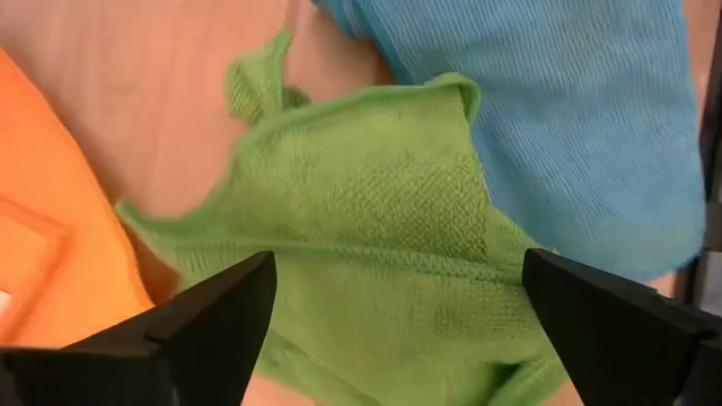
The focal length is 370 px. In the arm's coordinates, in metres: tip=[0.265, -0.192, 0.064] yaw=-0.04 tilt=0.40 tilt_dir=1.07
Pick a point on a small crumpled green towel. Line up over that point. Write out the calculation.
Small crumpled green towel: pixel (372, 214)
Going straight down, the gripper lands at: (393, 267)
Gap right in the picture: about -0.006 m
Gap up in the picture: about 0.017 m
Picture right, in the arm's axes = (cos(yaw), sin(yaw)) = (cos(-0.04), sin(-0.04)) = (0.999, -0.040)
Picture up, in the arm's axes = (-sin(yaw), cos(yaw)) = (0.040, 0.999)
Move = gap right * picture right + gap up * picture up = -0.006 * (0.999, -0.040) + 0.017 * (0.040, 0.999) = (-0.005, 0.017) m
Goal = tip + move = (0.265, -0.192) + (-0.005, 0.017) = (0.260, -0.175) m
Length of the move = sqrt((-0.005)^2 + 0.017^2) = 0.018 m
Lined up to begin with (within 0.02 m)? 0.018 < 0.02, so yes
